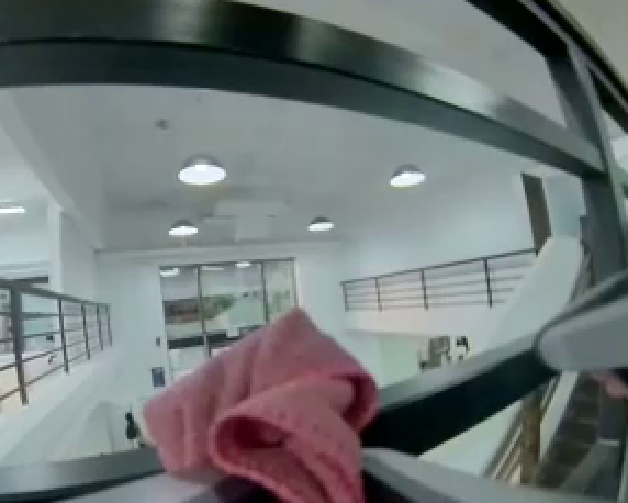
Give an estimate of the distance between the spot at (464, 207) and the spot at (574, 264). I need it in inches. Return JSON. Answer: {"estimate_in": 95.6}
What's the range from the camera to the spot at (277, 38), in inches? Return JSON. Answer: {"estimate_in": 6.1}
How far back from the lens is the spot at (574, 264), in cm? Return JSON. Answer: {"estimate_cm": 336.9}
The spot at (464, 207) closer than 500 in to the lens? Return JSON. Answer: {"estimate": true}
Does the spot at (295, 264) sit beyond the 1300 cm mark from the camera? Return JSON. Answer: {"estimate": false}
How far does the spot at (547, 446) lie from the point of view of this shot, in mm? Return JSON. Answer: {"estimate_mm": 2440}
